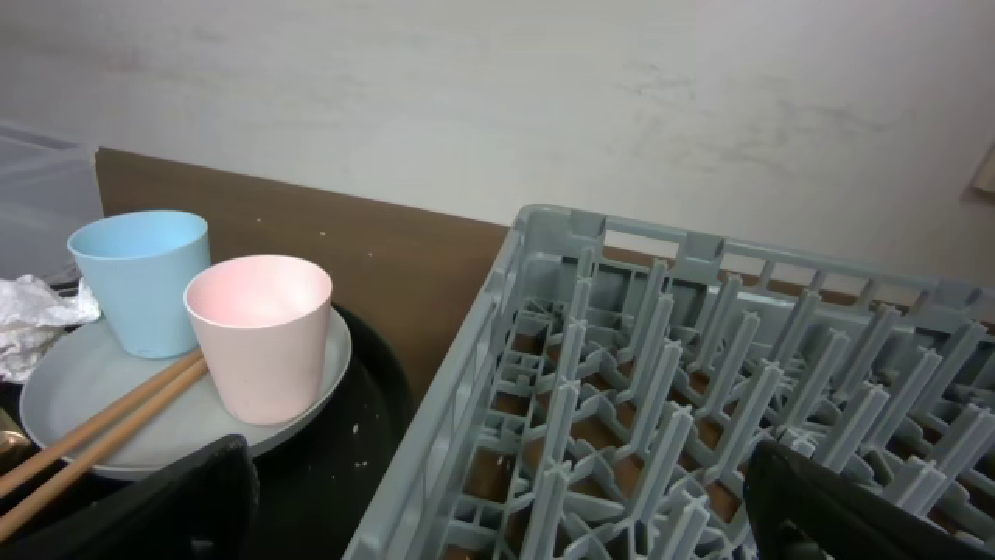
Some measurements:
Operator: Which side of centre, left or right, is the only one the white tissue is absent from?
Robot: right
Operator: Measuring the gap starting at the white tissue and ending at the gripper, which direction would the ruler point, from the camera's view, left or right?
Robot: right
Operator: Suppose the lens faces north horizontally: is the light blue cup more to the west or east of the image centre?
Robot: west
